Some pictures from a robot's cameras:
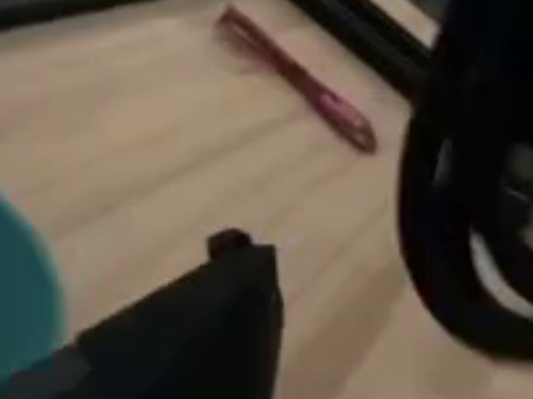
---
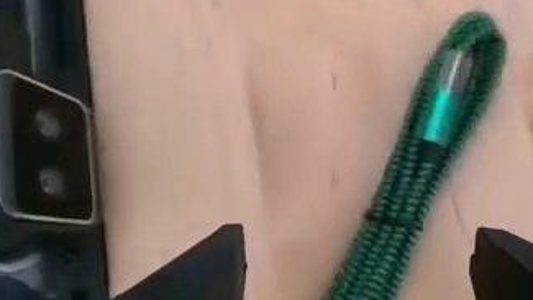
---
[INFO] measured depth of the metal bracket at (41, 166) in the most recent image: 14.9 centimeters
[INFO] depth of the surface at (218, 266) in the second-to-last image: 9.9 centimeters
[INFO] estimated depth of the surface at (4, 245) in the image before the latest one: 26.3 centimeters
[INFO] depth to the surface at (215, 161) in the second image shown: 18.1 centimeters
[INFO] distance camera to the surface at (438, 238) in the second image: 16.4 centimeters
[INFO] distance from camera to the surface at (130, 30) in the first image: 58.1 centimeters
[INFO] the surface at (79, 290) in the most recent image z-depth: 17.6 centimeters
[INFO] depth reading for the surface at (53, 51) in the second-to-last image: 52.7 centimeters
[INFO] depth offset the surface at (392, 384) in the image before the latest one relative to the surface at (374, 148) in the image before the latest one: -16.4 centimeters
